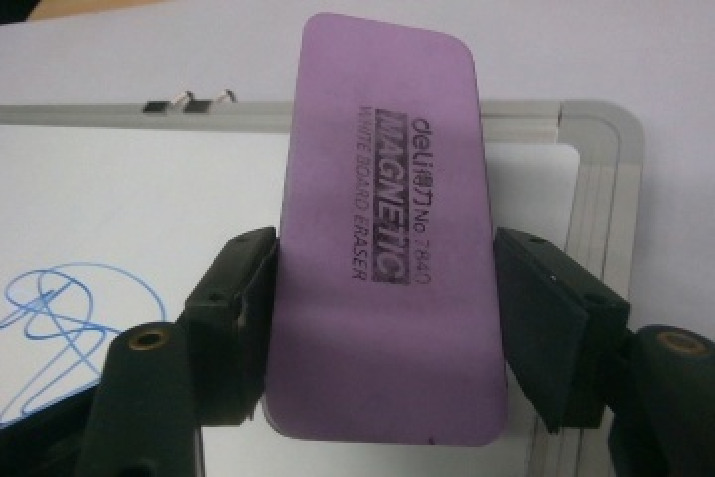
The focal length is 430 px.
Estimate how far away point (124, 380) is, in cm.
5.7
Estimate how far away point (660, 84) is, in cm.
15.4
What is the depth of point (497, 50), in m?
0.189
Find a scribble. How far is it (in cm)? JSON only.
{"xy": [58, 317], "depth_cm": 20.8}
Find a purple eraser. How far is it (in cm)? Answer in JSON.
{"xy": [386, 372], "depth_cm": 8.5}
